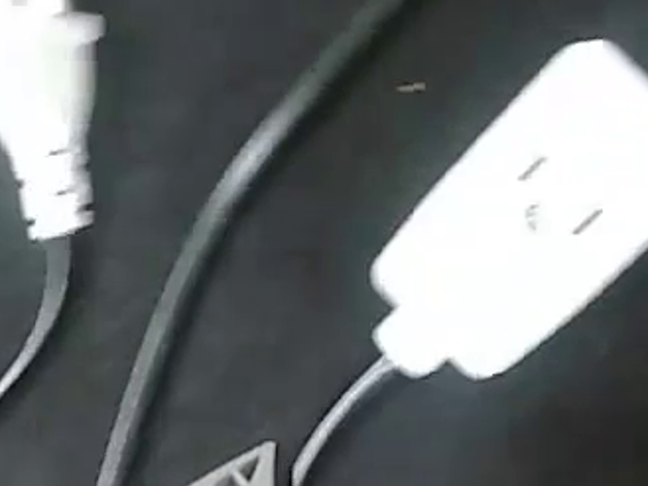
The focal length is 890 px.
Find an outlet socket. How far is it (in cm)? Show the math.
Pixel: (548, 205)
Opposite edges: (459, 159), (595, 295)
Apparent size = √((595 - 459)² + (295 - 159)²) = 192 px
Physical size ≈ 3.1 cm
Distance from the camera = focal length · physical size / apparent size = 890 · 3.1 / 192 = 14.4 cm
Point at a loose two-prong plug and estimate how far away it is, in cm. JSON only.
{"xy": [26, 48], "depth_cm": 15.9}
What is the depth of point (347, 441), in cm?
16.9
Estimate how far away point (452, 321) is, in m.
0.151
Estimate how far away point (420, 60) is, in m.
0.164
